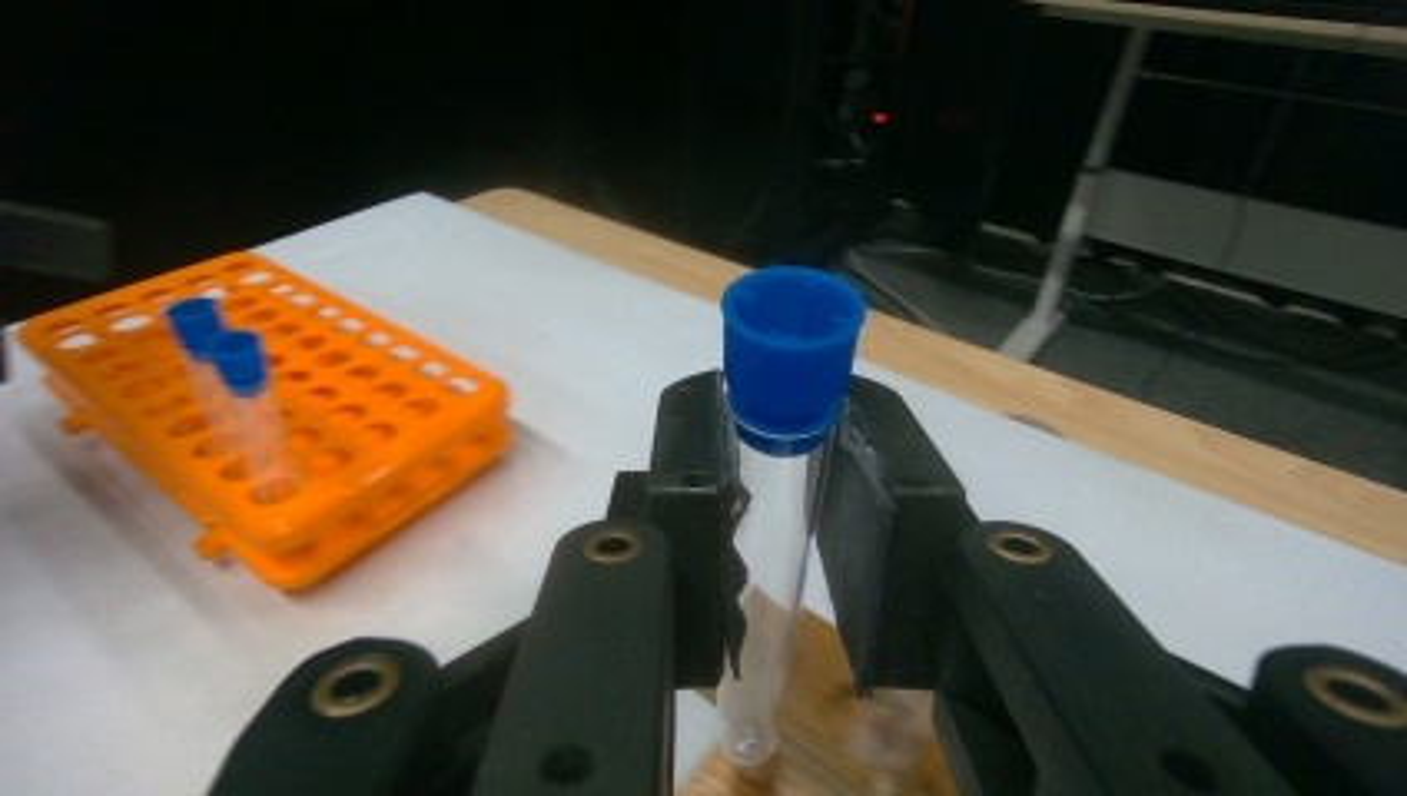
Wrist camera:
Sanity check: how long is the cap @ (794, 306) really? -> Probably 2.0 cm.
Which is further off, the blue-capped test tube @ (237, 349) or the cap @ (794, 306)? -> The blue-capped test tube is further.
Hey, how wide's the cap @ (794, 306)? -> The cap @ (794, 306): about 1.3 cm.
